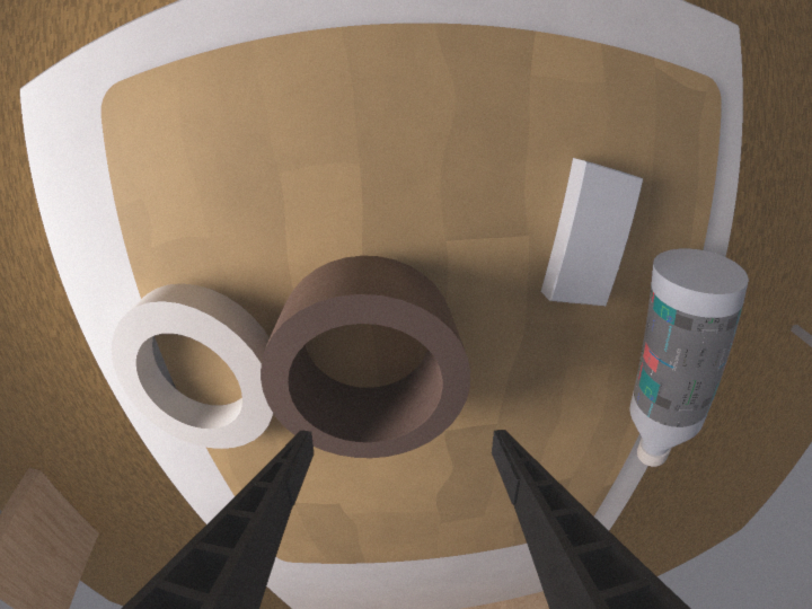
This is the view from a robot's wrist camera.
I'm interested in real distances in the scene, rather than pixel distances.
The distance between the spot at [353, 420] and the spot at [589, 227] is 17.1 cm.
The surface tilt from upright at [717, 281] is 0°.
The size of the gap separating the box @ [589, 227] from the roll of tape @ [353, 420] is 5.6 cm.
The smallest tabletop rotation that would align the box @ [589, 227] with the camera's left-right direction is 83°.
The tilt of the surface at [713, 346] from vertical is 74°.
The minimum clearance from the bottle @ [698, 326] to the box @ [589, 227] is 2.5 cm.
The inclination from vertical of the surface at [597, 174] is 90°.
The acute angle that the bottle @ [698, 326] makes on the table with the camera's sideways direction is 78°.
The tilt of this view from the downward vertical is 27°.
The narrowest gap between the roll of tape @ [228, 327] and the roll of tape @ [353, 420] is 0.6 cm.
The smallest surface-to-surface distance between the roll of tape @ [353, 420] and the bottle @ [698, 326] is 12.5 cm.
